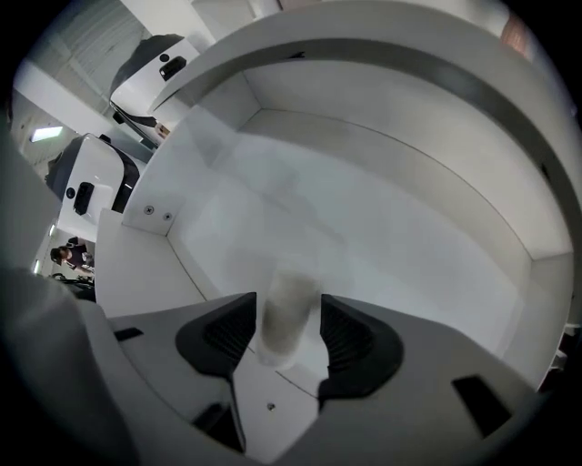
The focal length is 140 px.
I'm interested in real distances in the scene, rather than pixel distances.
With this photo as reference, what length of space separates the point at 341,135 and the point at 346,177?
53 mm

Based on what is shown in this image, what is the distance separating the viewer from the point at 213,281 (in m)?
0.141

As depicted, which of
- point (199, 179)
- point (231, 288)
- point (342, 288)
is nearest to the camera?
point (342, 288)

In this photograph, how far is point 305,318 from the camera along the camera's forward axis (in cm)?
10.4

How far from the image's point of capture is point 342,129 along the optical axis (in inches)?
4.94

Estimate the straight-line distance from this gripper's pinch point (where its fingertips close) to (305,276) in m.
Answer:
0.025

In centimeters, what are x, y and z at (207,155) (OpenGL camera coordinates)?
(-12.4, 11.2, -17.6)

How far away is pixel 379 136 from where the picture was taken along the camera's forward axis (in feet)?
0.363

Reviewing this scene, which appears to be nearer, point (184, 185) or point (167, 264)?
point (167, 264)

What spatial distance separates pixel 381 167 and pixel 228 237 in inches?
6.67

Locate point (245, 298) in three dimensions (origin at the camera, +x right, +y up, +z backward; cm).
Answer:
(-2.9, -4.7, -8.3)

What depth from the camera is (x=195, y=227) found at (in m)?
0.168

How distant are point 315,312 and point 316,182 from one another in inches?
4.53

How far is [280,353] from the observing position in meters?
0.103

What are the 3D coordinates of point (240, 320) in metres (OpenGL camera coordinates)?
(-0.030, -0.056, -0.071)

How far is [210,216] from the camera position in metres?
0.161

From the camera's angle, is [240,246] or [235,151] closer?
[240,246]

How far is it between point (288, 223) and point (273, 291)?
64 millimetres

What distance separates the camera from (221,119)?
15.6 centimetres

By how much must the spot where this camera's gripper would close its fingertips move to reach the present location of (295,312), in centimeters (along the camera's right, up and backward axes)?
(1.2, -1.9, -0.1)

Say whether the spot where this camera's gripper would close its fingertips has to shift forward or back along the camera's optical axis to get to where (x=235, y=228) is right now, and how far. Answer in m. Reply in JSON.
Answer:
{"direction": "forward", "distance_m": 0.037}

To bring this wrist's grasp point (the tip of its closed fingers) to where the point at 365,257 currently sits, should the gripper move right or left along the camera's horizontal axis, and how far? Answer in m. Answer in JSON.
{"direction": "right", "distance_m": 0.066}

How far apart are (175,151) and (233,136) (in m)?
0.088

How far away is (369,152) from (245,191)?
13.7 centimetres

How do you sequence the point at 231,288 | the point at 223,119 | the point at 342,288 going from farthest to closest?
the point at 223,119 → the point at 231,288 → the point at 342,288

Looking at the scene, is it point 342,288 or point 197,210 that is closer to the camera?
point 342,288

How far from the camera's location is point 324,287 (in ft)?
0.342
